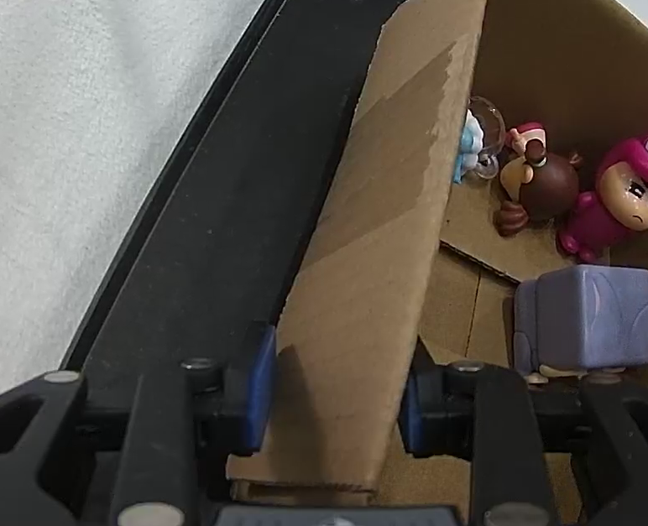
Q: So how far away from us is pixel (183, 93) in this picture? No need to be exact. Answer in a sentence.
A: Pixel (183, 93) lies at roughly 236mm from the camera.
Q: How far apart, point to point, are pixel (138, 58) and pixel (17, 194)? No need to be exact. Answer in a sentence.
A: From pixel (138, 58) to pixel (17, 194) it is 75mm.
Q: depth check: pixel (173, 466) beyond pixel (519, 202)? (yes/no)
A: no
